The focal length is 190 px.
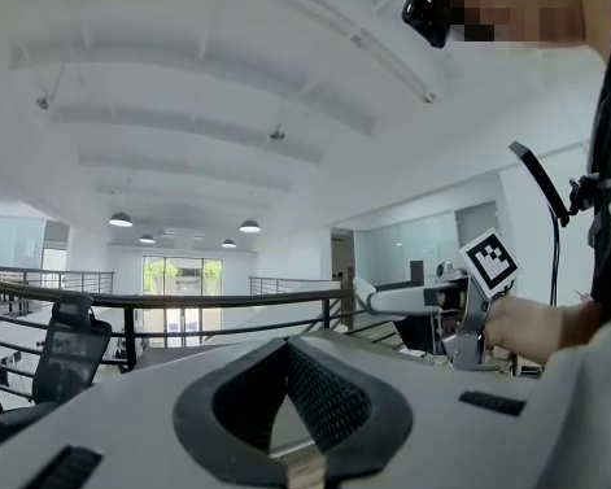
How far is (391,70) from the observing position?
1865 mm

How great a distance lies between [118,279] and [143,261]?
1242mm

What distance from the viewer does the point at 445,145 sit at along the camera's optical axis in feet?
7.495

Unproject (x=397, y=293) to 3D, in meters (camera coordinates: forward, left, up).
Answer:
(0.213, -0.105, -0.056)

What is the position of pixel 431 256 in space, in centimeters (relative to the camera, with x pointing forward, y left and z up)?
(437.0, -303.6, -28.8)

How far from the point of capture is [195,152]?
386.8cm

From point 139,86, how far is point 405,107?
4.316 metres

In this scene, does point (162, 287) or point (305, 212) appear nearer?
point (305, 212)

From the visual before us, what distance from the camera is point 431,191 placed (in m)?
2.536

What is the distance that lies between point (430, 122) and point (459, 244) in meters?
2.818

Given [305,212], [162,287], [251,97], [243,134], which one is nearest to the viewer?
[251,97]

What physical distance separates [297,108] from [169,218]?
6.257 metres

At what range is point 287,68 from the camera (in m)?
2.108

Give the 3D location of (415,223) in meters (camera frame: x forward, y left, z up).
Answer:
(4.751, -2.841, 0.521)

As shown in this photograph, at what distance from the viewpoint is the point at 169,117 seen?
2750 millimetres

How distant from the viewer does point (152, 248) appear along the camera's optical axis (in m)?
6.213

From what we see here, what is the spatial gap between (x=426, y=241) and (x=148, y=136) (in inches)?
265.63

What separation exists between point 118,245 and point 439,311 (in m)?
8.897

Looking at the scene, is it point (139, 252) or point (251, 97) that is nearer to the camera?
point (251, 97)

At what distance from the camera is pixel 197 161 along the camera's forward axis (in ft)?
13.941

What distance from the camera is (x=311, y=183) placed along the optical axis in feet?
15.927

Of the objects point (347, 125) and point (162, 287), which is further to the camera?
point (162, 287)

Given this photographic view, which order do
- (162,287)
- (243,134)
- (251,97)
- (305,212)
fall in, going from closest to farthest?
1. (251,97)
2. (243,134)
3. (305,212)
4. (162,287)
